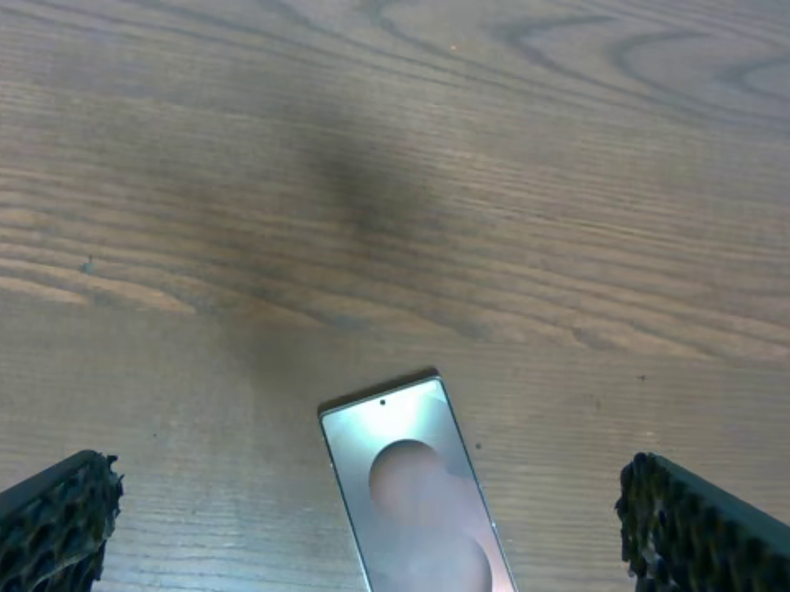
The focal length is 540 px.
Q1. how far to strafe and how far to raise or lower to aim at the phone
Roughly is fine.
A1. right 1 inch; down 6 inches

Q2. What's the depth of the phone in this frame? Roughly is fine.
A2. 12 inches

